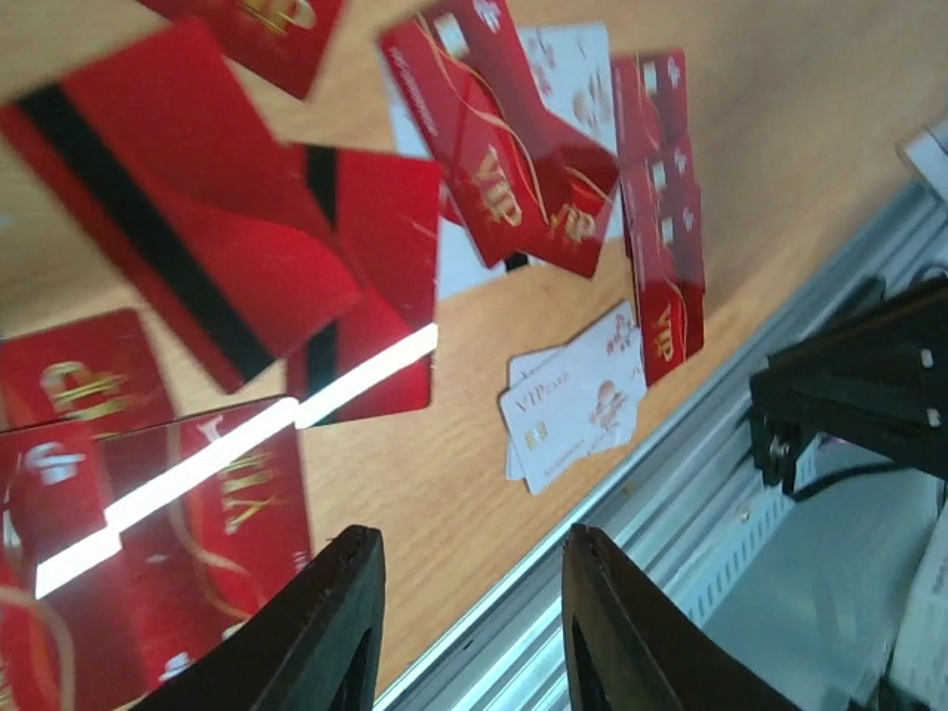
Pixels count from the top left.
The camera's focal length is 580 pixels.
Prompt: Would swinging the camera left bring the red VIP card at (x=145, y=139) closer to the middle of the image?
Response: yes

Prompt: Is the horizontal gap from the red credit card at (x=277, y=37) to the right edge bigger than half the image width?
Response: yes

Prompt: Sliding the camera sideways to centre the red credit card at (x=277, y=37), which way should it move, right or left?
Response: left

Prompt: Suppose the red VIP card at (x=145, y=139) moved straight down the image without any sideways drift. Would it end up in the left half of the frame?
Response: yes

